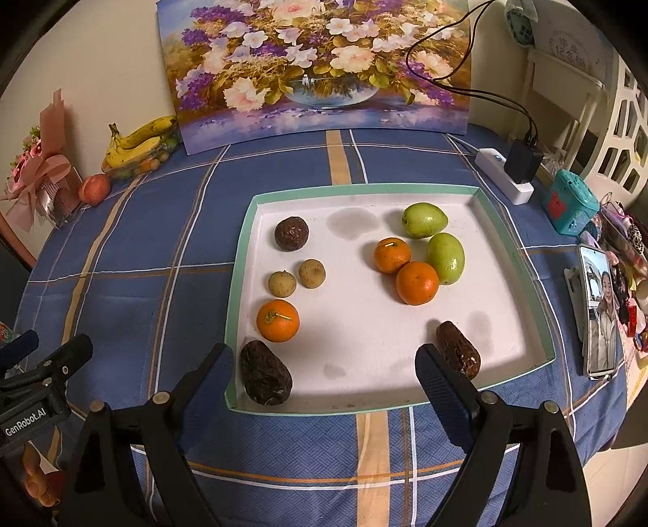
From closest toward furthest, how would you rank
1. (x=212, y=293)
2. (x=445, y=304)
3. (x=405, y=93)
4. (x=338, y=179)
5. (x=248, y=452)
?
(x=248, y=452) → (x=445, y=304) → (x=212, y=293) → (x=338, y=179) → (x=405, y=93)

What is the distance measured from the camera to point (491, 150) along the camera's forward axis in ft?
1.06

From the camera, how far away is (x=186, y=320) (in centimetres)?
23.1

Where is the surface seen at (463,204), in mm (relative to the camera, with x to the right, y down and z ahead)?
(191, -100, 286)

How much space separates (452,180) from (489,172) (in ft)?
0.30

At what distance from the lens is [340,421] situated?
17.5 centimetres

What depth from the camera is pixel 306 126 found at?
40.6 centimetres

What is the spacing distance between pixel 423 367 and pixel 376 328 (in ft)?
0.38

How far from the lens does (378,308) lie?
0.728 feet

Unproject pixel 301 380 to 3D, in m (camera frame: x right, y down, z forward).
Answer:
(-0.017, 0.085, 0.194)

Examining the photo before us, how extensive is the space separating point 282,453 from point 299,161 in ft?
1.22

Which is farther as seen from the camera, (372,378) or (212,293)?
(212,293)

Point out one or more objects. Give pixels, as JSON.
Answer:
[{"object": "phone", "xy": [600, 312]}]

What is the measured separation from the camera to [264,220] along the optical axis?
11.45 inches

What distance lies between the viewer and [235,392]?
181 millimetres

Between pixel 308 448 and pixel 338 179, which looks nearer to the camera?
pixel 308 448

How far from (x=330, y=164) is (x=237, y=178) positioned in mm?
144

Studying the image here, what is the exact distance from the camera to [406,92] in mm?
350
